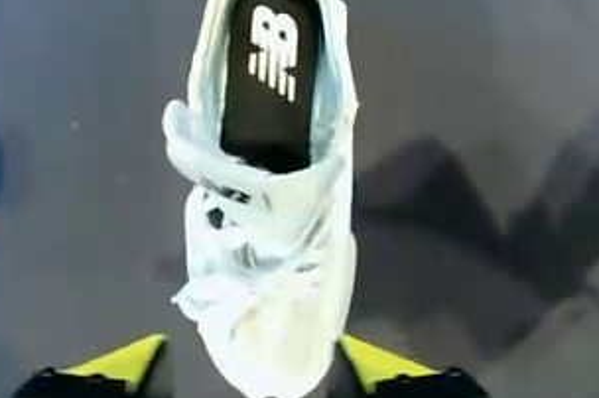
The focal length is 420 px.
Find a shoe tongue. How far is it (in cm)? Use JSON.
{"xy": [263, 199], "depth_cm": 19.9}
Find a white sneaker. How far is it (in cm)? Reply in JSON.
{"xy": [259, 132], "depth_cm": 25.7}
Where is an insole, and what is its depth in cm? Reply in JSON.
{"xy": [276, 18], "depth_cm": 24.7}
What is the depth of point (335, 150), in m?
0.191
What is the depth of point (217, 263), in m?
0.218
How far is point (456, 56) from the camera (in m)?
0.278
